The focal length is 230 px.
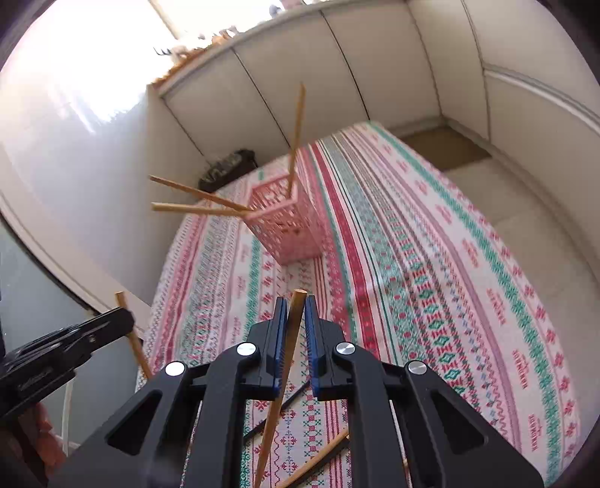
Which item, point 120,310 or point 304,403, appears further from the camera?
point 304,403

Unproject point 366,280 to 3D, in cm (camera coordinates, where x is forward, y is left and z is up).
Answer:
(24.4, -7.7, -3.5)

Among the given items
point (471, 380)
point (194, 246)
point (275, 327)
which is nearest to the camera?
point (275, 327)

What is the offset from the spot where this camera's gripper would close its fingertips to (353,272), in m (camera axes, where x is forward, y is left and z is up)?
(0.129, -0.065, 0.009)

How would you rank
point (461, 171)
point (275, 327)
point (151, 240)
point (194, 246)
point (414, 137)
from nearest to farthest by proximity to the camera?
point (275, 327), point (194, 246), point (151, 240), point (461, 171), point (414, 137)

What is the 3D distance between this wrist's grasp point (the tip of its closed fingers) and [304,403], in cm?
12.1

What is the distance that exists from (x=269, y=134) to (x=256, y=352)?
40.95 inches

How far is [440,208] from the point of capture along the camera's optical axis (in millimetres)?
254

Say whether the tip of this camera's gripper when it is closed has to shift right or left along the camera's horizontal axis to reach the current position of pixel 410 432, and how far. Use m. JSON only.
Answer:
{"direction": "right", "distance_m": 0.033}

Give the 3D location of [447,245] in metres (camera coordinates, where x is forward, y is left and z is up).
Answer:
(0.219, -0.170, 0.004)

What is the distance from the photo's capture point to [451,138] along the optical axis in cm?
80.9

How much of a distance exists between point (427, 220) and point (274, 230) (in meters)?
0.190

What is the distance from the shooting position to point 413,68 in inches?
27.45

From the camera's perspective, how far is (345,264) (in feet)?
0.893

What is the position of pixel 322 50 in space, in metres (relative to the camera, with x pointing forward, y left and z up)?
(0.678, -0.107, 0.804)

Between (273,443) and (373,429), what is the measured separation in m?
0.187

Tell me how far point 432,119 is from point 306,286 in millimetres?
1145

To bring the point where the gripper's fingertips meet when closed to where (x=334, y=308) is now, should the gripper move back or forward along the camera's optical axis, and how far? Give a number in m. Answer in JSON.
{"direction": "forward", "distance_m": 0.110}

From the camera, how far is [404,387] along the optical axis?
6.1cm

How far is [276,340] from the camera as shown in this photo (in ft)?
0.274

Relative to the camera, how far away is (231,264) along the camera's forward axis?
365 millimetres

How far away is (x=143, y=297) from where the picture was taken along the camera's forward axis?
478 mm

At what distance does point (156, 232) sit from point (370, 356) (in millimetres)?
690

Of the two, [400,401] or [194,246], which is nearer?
[400,401]

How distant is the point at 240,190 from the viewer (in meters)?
0.533

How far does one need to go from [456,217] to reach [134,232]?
0.694 m

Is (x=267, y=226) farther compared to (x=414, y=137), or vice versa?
(x=414, y=137)
